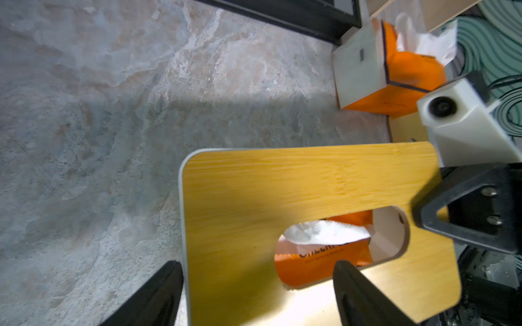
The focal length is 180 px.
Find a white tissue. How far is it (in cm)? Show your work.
Position in the image: (323, 231)
Endpoints: (327, 220), (327, 244)
Size in the image = 244 - 220 = 24 px
Physical size ≈ 1.8 cm
Distance = focal length * physical size / size in the image = 180 * 1.8 / 24 = 13.5 cm
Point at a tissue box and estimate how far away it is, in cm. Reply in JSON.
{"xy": [383, 78], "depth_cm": 22.0}
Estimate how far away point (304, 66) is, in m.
0.26
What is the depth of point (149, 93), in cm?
17.6
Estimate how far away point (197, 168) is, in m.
0.10
